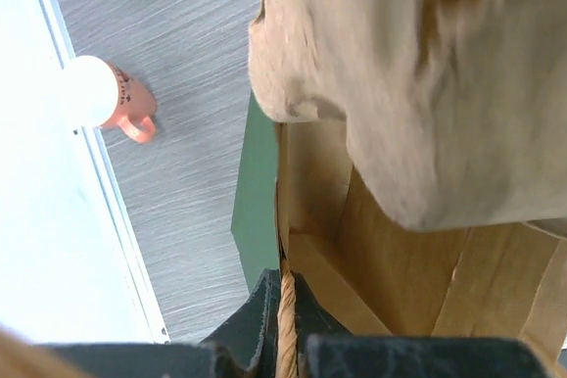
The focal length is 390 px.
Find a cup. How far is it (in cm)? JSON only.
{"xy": [105, 97], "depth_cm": 37.9}
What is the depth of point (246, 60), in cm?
43.0
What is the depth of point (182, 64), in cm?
44.7
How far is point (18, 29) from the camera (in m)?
0.49
